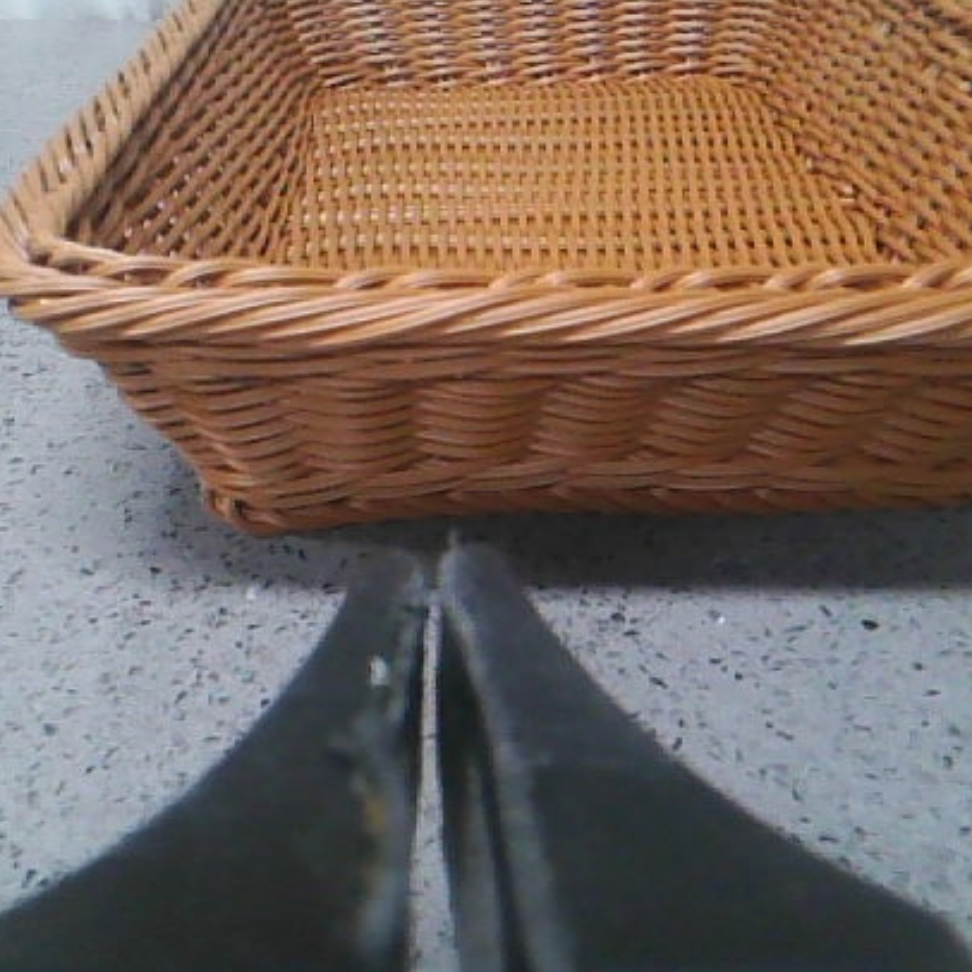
Prompt: Would a move to the left bring the gripper in line with the brown wicker basket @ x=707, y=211? Write 1 for yes and 0 for no.
Response: 0

Prompt: How far in the gripper's pointing direction does the brown wicker basket lie beyond the fingertips, in centimeters? No need to be exact. Don't use digits.
Response: Twenty-five centimetres.

